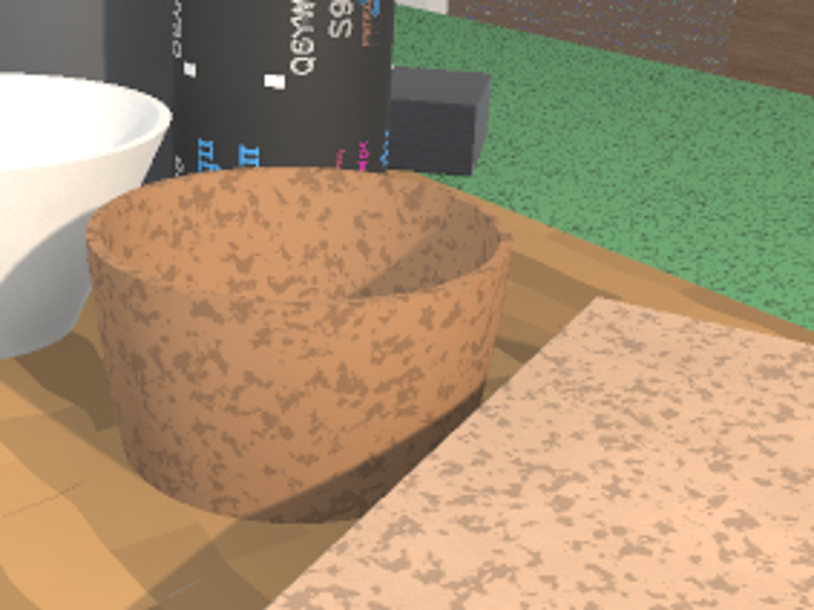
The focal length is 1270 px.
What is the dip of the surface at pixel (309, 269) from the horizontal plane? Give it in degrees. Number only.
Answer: 82
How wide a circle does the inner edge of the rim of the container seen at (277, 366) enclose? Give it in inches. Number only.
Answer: 3
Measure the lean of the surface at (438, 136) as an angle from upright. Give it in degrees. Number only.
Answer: 0
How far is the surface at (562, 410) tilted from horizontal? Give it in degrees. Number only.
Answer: 0
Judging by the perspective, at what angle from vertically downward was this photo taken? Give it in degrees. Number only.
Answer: 68
